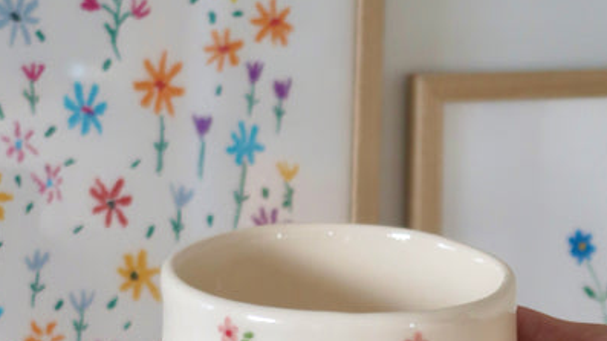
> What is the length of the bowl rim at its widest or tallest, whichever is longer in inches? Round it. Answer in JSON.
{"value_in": 5}
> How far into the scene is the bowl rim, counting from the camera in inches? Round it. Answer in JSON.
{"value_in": 26}
